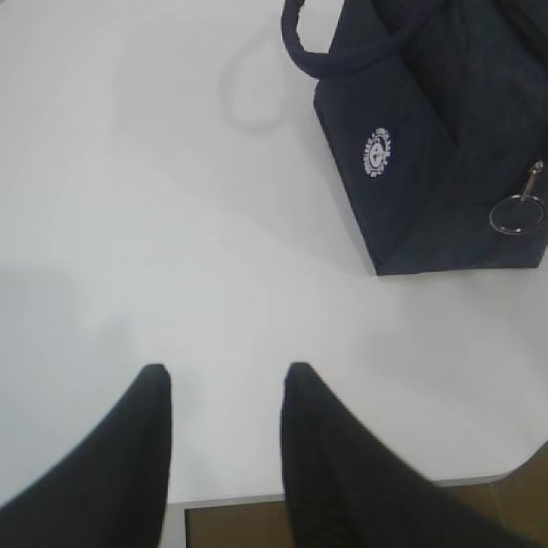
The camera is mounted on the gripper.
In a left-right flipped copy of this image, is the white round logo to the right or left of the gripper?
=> left
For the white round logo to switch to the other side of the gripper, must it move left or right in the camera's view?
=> left
